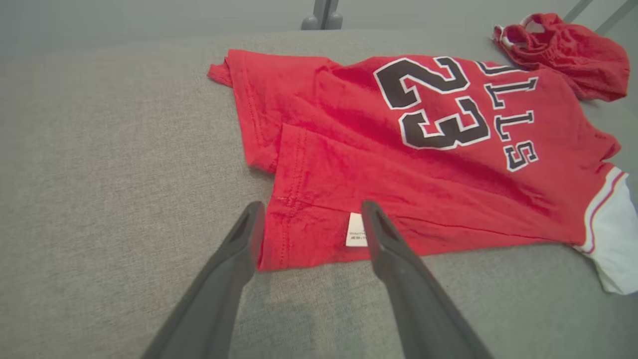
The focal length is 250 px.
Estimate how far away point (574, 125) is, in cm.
24.3
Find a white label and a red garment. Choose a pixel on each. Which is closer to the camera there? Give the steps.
White label: pixel (355, 237), depth ≈ 15.9 cm
Red garment: pixel (488, 185), depth ≈ 20.5 cm
Compare the depths: 15.9 < 20.5
Closer to the camera: white label
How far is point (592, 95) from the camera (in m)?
0.34
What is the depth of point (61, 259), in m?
0.14
